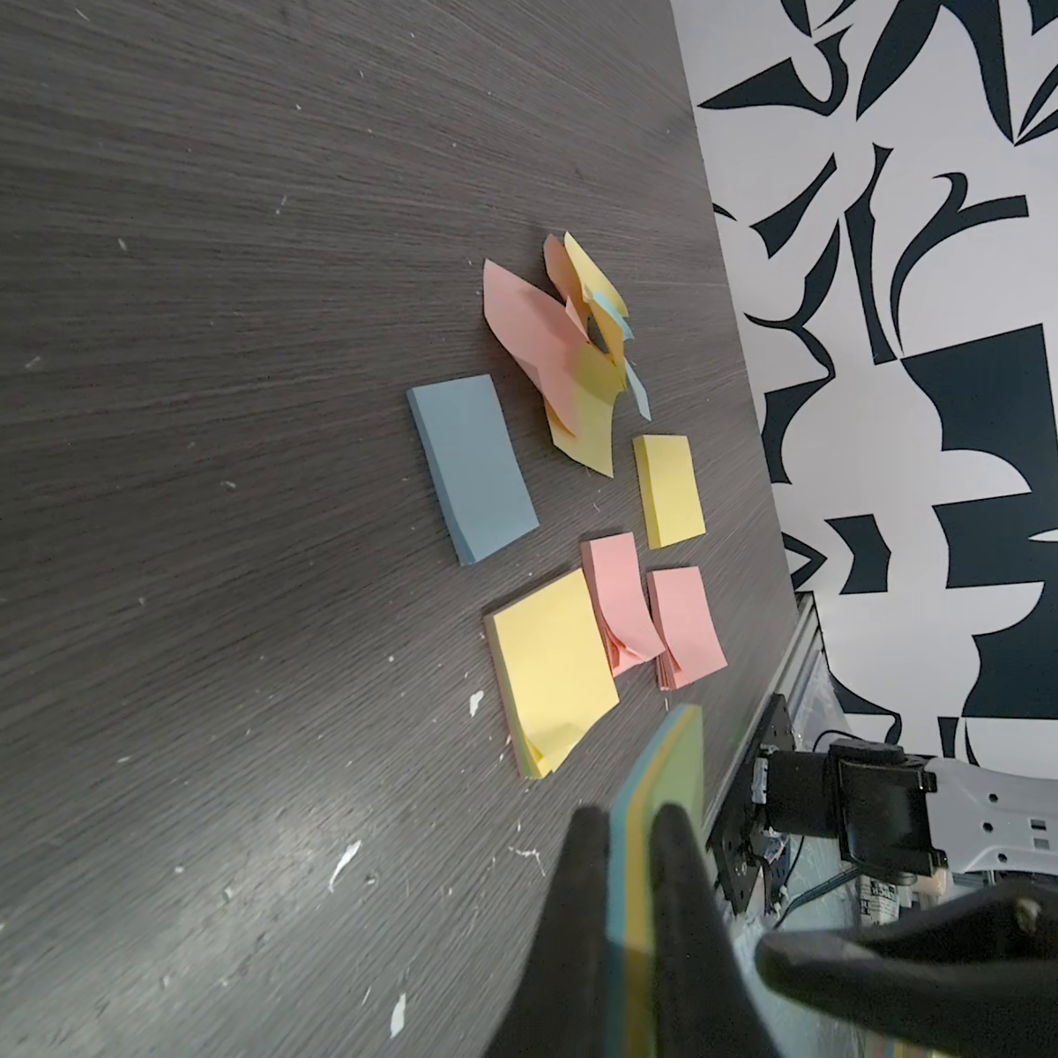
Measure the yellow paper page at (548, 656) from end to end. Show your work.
Physical size ~ 7.6 cm
Endpoints: (531, 593), (574, 746)
Size in pixels = sqrt((574 - 531)**2 + (746 - 593)**2) = 159 px
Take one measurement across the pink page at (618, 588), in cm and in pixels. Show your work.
Physical size ~ 7.5 cm
Endpoints: (604, 538), (639, 663)
Size in pixels = sqrt((639 - 604)**2 + (663 - 538)**2) = 130 px
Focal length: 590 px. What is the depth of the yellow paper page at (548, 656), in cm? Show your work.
Distance from the camera = focal length * physical size / size in pixels = 590 * 7.6 / 159 = 28.2 cm
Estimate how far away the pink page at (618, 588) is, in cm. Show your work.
Distance from the camera = focal length * physical size / size in pixels = 590 * 7.5 / 130 = 34.0 cm
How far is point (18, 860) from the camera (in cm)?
13.7
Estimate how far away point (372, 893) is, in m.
0.210
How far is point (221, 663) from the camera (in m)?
0.179
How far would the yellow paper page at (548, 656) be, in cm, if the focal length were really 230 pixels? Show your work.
Distance from the camera = focal length * physical size / size in pixels = 230 * 7.6 / 159 = 11.0 cm
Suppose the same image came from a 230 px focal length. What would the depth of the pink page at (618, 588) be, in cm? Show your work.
Distance from the camera = focal length * physical size / size in pixels = 230 * 7.5 / 130 = 13.3 cm
